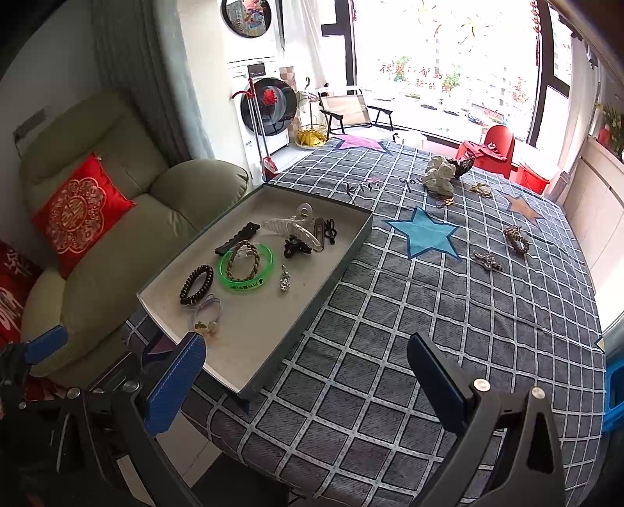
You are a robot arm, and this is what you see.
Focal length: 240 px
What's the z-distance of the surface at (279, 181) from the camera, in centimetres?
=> 49.0 centimetres
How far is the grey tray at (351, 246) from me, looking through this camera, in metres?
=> 0.295 metres
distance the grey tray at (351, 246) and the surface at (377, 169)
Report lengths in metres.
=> 0.302 metres
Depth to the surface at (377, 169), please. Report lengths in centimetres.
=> 49.8 centimetres
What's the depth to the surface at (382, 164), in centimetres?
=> 51.8 centimetres
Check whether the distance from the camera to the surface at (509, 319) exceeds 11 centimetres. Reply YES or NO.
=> YES
